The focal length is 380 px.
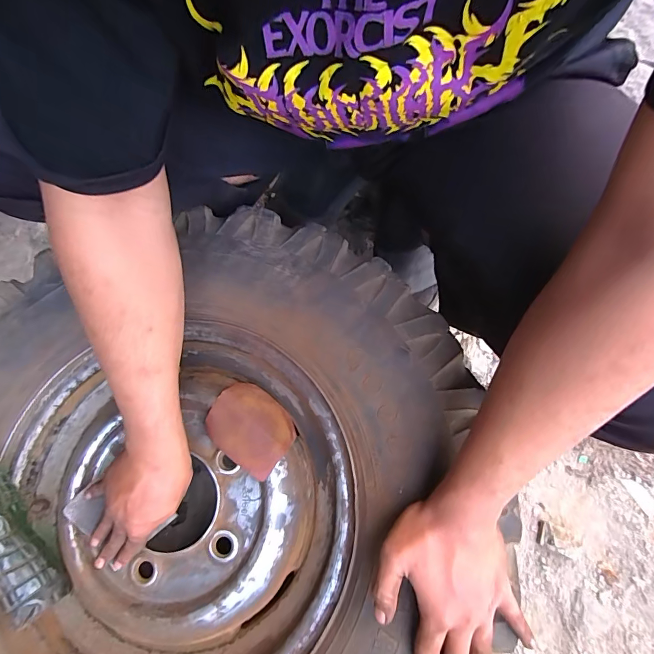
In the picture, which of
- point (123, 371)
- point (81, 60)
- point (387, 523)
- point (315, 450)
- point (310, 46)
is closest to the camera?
point (81, 60)

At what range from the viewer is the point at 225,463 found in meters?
0.444

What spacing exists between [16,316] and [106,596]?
0.356 meters

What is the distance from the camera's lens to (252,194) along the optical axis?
1.750 feet

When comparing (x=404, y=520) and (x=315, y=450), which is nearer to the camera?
(x=404, y=520)

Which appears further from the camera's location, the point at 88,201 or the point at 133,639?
the point at 133,639

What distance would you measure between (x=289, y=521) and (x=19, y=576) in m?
0.286

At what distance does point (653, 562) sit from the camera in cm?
59.9

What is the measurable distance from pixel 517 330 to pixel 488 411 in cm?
6.7

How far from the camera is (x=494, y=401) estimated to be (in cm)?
29.3

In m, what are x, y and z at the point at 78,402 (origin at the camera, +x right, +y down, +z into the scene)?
(-0.338, 0.104, 0.495)

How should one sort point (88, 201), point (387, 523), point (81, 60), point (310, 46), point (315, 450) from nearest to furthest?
1. point (81, 60)
2. point (310, 46)
3. point (88, 201)
4. point (387, 523)
5. point (315, 450)

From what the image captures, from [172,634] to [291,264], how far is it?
1.447ft

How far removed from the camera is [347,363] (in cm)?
42.4

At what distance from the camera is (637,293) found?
0.217 metres

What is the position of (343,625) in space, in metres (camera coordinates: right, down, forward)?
(0.016, 0.294, 0.347)

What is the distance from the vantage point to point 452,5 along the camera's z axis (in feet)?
0.701

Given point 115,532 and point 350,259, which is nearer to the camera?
point 115,532

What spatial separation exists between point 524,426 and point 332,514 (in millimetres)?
259

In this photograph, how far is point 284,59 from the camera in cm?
24.5

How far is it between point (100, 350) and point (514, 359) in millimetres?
333

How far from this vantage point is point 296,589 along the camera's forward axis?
16.05 inches

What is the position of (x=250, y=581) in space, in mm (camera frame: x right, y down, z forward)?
(-82, 275, 382)
